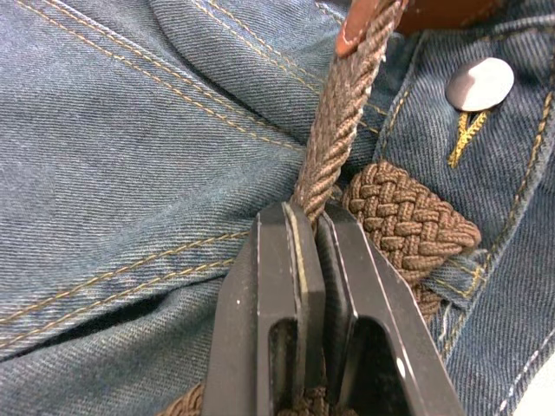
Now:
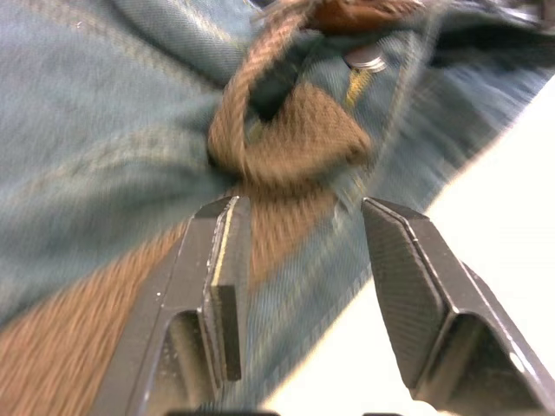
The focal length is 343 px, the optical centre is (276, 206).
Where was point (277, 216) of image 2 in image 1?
hidden
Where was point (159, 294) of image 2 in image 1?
on the gripper
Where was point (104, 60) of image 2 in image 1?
[142, 106]
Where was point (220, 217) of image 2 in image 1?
on the gripper
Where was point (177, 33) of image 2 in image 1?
[233, 64]
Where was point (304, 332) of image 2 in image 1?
out of view
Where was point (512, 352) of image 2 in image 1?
on the gripper
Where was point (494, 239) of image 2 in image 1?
out of view
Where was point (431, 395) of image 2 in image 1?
on the gripper
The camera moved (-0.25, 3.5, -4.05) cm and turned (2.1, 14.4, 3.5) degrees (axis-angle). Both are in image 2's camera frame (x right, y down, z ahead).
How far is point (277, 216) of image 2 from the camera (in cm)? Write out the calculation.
Same point in image 1: hidden, so can't triangulate
Depth: about 13.3 cm
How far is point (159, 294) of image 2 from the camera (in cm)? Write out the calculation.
Same point in image 1: it moves with the camera, so can't triangulate
Depth: about 6.3 cm
